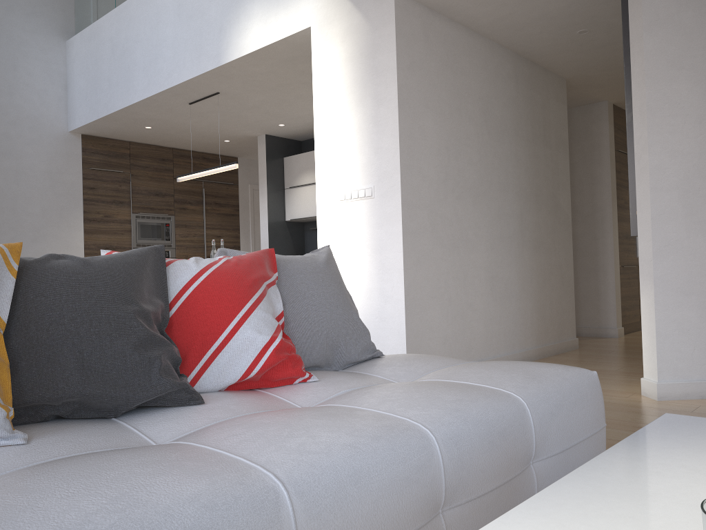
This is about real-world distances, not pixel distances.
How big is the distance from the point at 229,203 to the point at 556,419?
7.48m

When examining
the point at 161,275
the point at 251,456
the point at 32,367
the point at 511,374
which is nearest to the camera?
the point at 251,456

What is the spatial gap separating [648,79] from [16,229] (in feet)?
20.4

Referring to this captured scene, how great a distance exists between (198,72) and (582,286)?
4480 mm

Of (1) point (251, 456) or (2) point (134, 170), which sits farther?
(2) point (134, 170)

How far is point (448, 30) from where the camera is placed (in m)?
4.24

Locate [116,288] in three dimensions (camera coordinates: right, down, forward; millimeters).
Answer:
(-570, 57, 1472)

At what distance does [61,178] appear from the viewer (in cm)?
697

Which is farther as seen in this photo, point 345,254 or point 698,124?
point 345,254

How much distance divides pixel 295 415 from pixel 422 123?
298 cm

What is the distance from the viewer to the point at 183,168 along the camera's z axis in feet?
26.7

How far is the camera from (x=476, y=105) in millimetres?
4470

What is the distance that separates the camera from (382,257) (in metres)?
3.88

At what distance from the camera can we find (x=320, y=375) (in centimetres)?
183

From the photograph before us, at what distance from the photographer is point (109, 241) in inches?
290

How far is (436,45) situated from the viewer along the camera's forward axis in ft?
13.5

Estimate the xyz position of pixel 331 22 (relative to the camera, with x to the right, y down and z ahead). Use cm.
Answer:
(-15, -165, 417)

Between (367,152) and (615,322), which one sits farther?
(615,322)

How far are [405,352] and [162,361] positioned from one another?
2.47 metres

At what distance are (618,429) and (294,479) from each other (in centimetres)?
222

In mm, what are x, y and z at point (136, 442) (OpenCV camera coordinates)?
(-442, 362, 1247)

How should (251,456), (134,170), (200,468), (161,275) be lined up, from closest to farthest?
(200,468)
(251,456)
(161,275)
(134,170)

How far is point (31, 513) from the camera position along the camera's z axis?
825 mm
